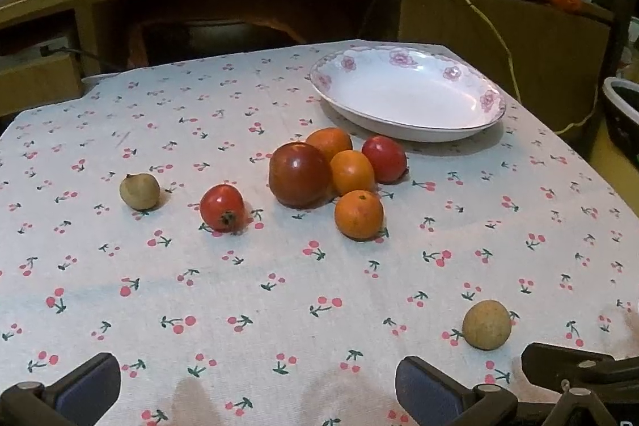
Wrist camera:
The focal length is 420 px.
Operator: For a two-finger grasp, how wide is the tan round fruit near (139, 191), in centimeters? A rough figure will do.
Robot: 3 centimeters
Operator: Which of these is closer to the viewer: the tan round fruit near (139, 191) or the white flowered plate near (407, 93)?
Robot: the tan round fruit
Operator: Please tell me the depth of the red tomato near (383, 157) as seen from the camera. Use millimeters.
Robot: 281 millimeters
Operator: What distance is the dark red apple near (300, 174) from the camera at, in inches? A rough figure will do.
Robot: 10 inches
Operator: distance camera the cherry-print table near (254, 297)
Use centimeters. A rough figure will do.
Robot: 23 centimeters
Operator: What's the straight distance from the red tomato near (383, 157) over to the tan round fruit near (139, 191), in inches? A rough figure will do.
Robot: 7 inches
